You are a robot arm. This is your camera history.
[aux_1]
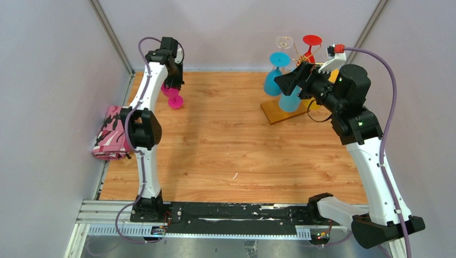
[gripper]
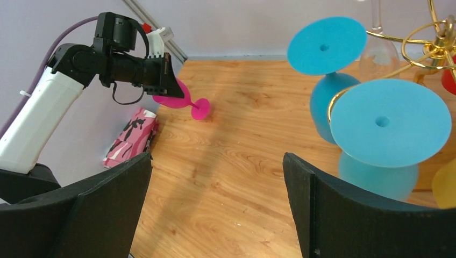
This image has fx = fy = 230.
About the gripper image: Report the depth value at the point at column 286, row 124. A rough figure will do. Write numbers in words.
sixty-one centimetres
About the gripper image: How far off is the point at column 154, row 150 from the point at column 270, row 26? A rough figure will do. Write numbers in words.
fifty-six centimetres
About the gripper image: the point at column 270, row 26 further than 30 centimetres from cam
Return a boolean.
true
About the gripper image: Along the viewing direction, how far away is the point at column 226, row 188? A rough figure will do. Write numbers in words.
sixty-one centimetres
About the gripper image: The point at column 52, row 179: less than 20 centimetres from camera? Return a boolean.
false
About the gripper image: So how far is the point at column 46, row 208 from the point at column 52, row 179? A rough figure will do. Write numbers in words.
forty-five centimetres
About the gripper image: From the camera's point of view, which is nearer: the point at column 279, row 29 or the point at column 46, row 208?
the point at column 46, row 208
